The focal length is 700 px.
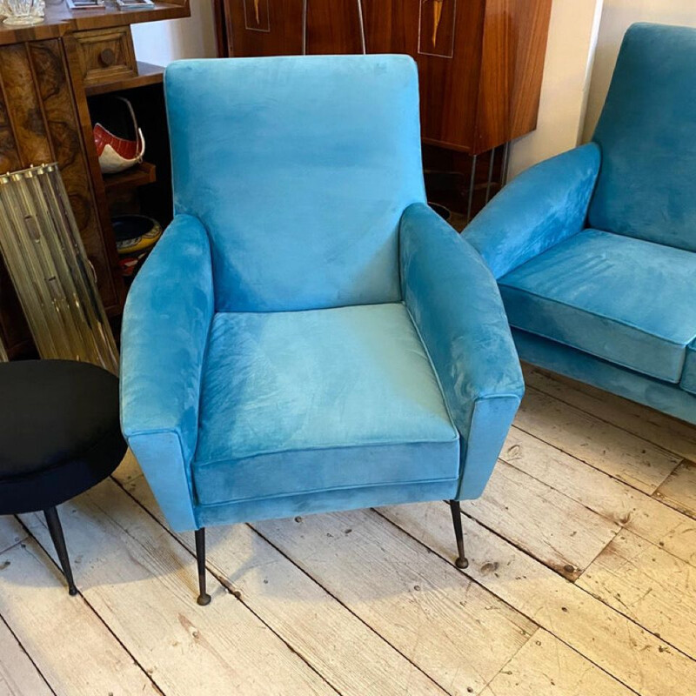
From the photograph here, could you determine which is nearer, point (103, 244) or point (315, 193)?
point (315, 193)

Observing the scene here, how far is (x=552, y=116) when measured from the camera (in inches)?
91.7

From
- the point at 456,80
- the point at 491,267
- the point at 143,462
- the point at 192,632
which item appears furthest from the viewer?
the point at 456,80

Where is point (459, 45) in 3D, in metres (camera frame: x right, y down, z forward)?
(0.33, -0.90, 2.09)

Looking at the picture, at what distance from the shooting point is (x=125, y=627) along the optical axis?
4.46ft

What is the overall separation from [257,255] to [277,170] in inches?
7.5

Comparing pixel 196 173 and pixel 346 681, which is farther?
pixel 196 173

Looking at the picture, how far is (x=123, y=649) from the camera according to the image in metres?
1.32

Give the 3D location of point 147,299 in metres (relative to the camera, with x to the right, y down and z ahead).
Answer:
(-0.37, -0.09, 1.28)

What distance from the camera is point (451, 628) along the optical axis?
4.41 feet

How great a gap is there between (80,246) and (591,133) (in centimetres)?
168

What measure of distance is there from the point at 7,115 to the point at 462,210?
1.75 metres

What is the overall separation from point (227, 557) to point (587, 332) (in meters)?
0.93

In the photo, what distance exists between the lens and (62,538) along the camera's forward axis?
1.37 metres

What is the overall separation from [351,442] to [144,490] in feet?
2.33

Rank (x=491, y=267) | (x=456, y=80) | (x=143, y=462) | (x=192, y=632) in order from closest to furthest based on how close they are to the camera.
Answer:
(x=143, y=462) < (x=192, y=632) < (x=491, y=267) < (x=456, y=80)

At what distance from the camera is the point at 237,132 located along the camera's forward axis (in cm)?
151

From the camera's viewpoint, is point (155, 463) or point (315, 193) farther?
point (315, 193)

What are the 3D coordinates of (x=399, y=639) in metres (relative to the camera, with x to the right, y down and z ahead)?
(0.10, 0.55, 1.33)

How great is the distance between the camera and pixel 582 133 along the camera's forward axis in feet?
7.76

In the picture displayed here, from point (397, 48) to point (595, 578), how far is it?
1.67 metres

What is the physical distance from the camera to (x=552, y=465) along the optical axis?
171 centimetres

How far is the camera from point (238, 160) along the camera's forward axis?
5.00 ft
